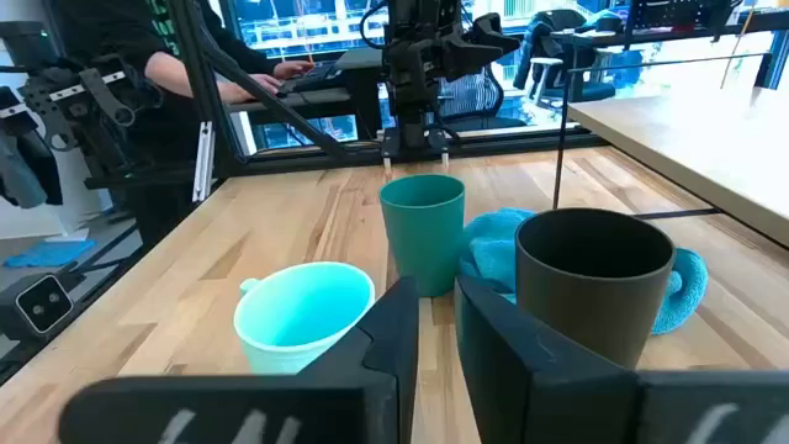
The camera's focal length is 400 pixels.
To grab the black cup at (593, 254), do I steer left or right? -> right
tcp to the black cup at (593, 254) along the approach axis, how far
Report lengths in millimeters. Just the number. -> 123
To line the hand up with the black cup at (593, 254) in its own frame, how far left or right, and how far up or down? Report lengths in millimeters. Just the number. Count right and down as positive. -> 107, 47
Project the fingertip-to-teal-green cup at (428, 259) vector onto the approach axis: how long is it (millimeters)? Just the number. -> 227
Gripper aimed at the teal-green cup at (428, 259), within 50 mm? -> No
